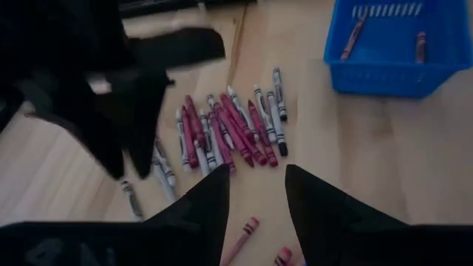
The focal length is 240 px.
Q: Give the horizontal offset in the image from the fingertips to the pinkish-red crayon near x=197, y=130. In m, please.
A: Left by 0.06 m
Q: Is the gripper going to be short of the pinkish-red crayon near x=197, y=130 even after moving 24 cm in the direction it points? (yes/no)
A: No
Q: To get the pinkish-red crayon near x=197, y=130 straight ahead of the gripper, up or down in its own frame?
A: Down
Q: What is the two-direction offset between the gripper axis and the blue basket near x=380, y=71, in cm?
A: Right by 12 cm, then up by 4 cm
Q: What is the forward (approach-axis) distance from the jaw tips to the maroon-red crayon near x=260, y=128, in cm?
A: 15 cm
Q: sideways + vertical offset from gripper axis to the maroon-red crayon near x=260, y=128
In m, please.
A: Right by 0.01 m, then down by 0.03 m
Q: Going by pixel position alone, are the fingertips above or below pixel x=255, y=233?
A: Above
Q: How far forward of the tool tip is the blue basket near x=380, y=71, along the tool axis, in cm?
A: 13 cm
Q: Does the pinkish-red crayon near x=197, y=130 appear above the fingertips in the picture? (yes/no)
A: Yes
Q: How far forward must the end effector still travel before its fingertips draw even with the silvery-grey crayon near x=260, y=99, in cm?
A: 19 cm
